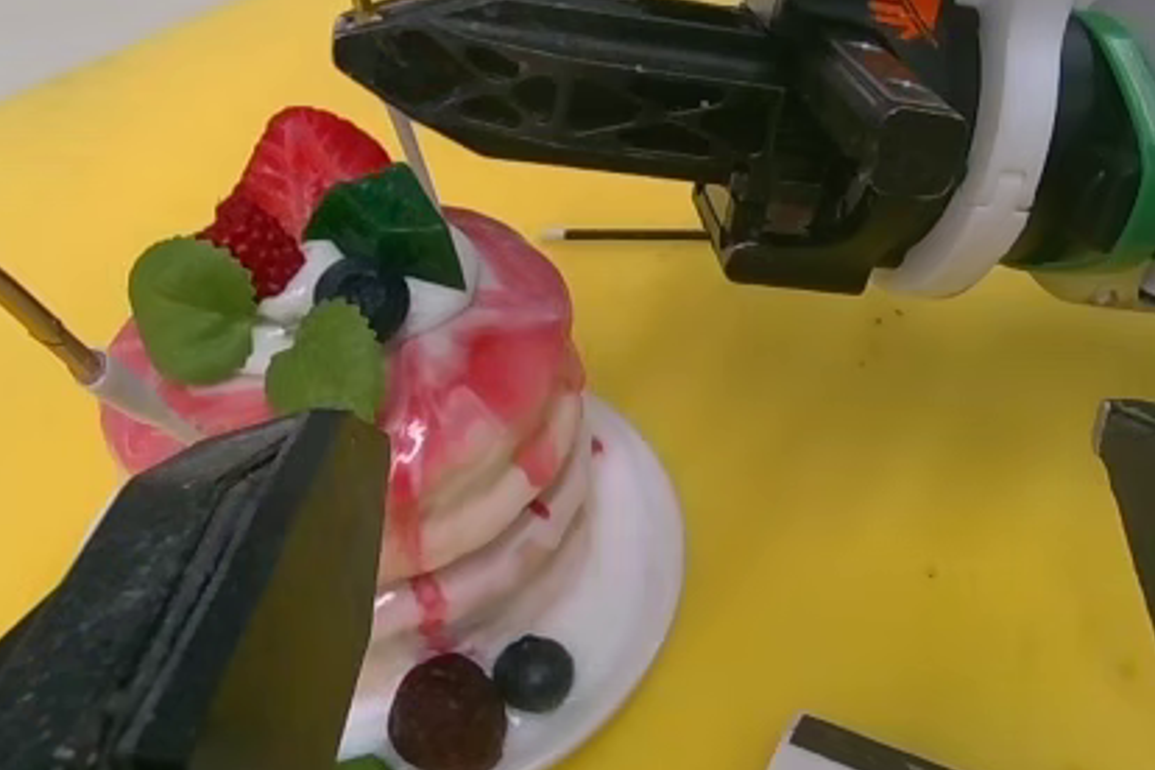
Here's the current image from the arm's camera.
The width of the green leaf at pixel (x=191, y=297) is 2 centimetres.
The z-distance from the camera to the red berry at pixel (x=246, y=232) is 18 centimetres.
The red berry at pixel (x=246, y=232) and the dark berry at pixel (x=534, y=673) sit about 9 centimetres from each other.
